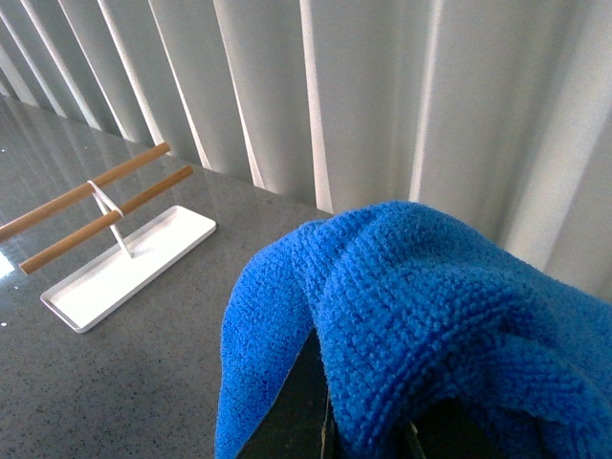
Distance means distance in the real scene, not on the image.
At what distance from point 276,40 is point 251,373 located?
53.9 centimetres

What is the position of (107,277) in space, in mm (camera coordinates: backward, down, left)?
(-562, 65, 295)

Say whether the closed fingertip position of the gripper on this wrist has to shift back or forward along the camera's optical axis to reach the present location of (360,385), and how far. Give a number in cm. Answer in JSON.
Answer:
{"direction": "back", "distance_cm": 3.7}

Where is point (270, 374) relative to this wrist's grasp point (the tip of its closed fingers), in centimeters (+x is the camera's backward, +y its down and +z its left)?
(-0.8, 1.8, 1.8)

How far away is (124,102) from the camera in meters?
0.861

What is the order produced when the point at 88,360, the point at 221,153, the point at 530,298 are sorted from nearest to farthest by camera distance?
the point at 530,298
the point at 88,360
the point at 221,153

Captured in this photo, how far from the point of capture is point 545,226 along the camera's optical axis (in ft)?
1.409

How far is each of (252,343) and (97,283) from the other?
52.9 centimetres

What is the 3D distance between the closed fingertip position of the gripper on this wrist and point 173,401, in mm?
374

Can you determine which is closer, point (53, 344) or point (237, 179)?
point (53, 344)

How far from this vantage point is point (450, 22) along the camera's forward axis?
36.3 centimetres

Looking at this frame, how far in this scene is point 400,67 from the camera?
0.481 m

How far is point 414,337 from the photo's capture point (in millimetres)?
63

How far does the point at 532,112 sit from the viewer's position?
0.419 meters

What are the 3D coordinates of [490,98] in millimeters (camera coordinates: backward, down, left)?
(-414, -149, -202)

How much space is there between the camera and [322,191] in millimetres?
622

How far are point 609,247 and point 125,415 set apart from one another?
1.818ft

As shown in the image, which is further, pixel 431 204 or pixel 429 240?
pixel 431 204

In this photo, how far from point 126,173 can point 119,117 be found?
47.5 cm

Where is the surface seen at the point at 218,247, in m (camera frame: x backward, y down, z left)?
(-0.603, 0.021, 0.138)

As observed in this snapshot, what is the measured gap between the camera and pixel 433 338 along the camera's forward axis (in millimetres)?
62

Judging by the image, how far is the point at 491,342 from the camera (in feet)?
0.214

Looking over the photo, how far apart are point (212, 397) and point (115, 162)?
691 millimetres

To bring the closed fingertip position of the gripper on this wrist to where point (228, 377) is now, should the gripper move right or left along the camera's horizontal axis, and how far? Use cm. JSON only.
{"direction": "left", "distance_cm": 3.2}

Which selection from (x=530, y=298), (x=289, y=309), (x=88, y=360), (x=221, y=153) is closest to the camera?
(x=530, y=298)

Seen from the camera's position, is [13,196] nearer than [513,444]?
No

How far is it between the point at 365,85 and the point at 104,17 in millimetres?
529
